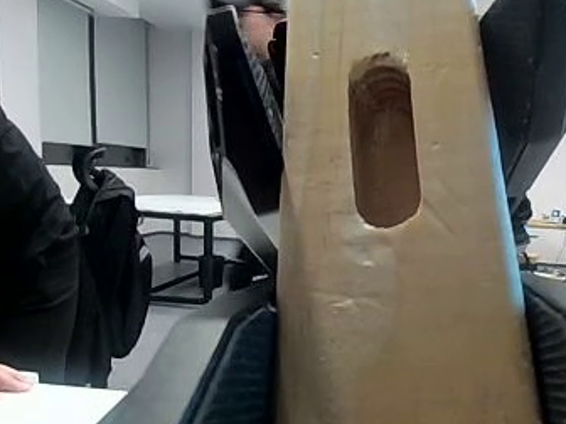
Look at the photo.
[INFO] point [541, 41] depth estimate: 3.6 in
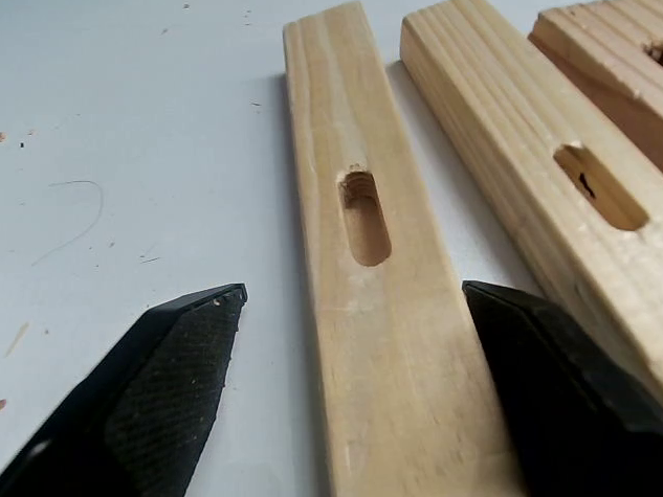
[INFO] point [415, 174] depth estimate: 3.8 in
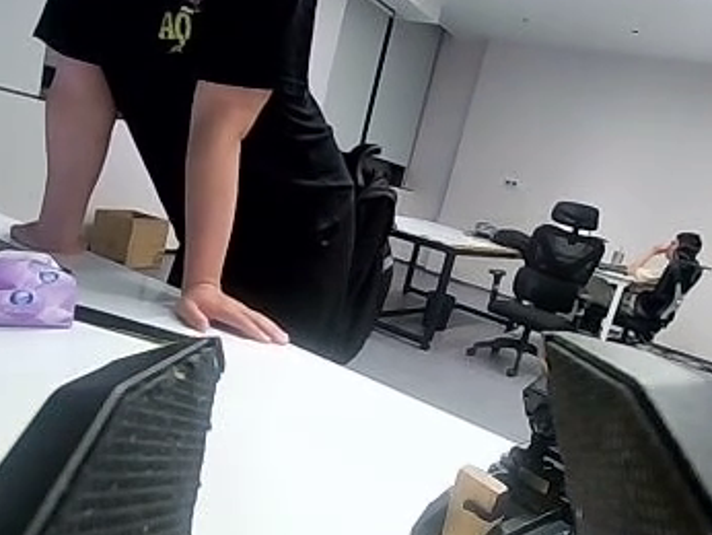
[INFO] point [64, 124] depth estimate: 41.3 in
